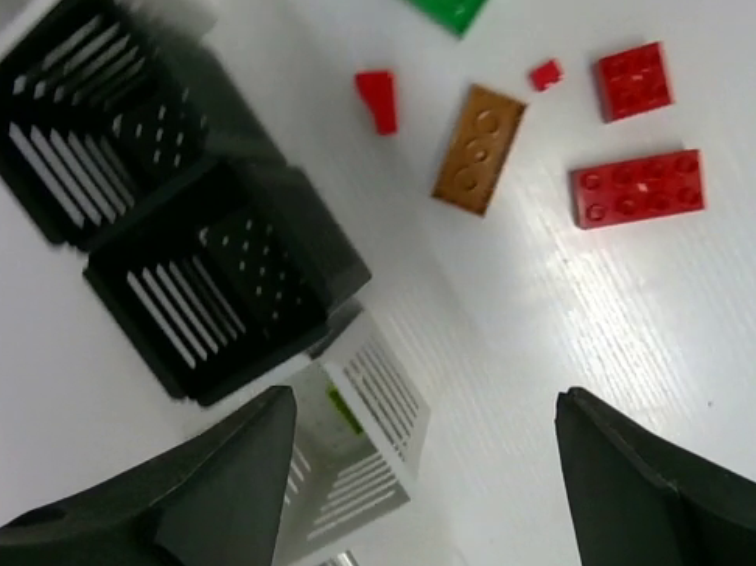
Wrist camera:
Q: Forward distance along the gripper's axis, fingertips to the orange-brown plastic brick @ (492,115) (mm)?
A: Around 207 mm
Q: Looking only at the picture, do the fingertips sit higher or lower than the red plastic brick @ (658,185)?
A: Lower
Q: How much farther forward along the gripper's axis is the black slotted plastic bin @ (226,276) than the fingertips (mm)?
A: Around 166 mm
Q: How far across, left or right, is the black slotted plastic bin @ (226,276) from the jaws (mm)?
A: Left: 117 mm
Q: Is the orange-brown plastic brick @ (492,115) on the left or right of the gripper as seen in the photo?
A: Right
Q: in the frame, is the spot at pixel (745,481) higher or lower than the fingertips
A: Lower
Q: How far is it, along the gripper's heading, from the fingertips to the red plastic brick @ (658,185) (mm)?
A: Around 170 mm
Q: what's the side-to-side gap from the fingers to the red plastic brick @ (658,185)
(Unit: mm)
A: Right: 119 mm
